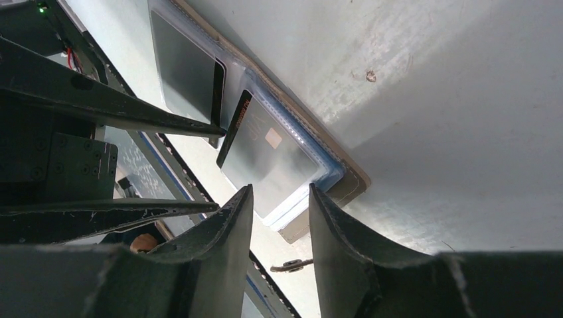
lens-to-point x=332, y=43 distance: 10.3 cm
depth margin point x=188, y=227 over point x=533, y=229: 39.2 cm
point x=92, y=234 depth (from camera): 14.3 cm
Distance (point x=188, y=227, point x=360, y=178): 41.6 cm
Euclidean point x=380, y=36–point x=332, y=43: 1.9 cm
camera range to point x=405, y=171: 10.9 cm
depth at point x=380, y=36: 8.9 cm
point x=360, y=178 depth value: 12.6 cm
